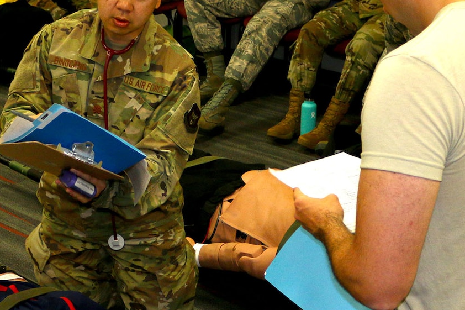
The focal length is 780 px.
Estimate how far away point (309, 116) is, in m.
4.527
